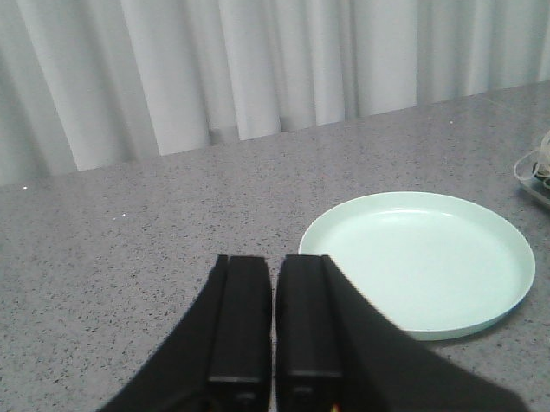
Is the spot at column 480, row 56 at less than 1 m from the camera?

Yes.

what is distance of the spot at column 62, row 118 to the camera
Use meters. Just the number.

0.636

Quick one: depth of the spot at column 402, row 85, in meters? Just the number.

0.690

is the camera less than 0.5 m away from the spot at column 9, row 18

No.

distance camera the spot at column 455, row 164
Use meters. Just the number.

0.516

